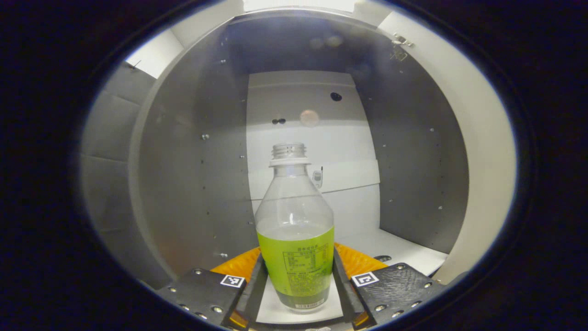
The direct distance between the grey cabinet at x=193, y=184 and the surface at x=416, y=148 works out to 0.366 m.
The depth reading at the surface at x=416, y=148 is 0.218 m.
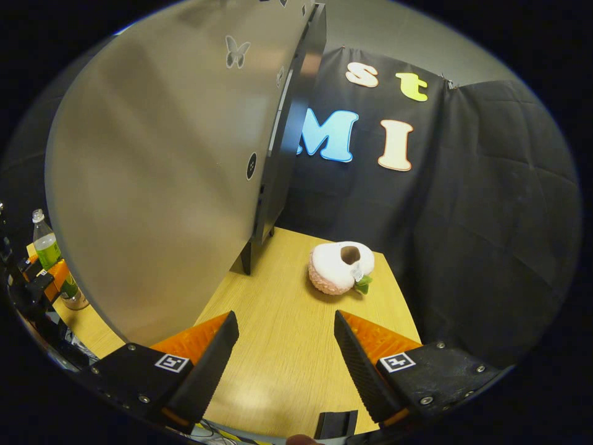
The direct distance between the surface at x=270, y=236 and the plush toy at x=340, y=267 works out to 0.306 m.
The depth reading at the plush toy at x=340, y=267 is 0.433 m.
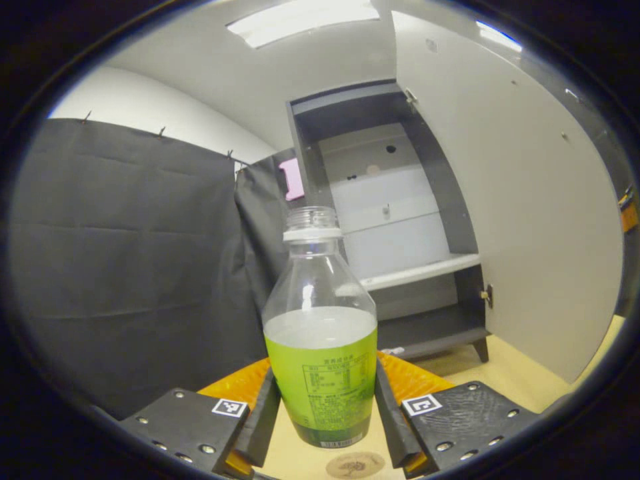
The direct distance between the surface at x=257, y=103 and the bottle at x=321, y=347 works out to 2.438 m.
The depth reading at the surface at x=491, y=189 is 0.269 m.
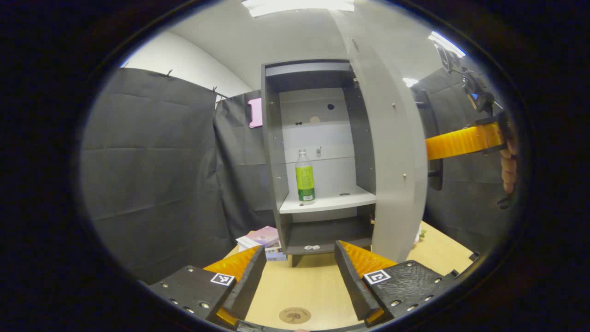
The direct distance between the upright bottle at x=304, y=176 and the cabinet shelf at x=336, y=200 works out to 0.152 m.
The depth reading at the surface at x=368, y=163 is 0.529 m.
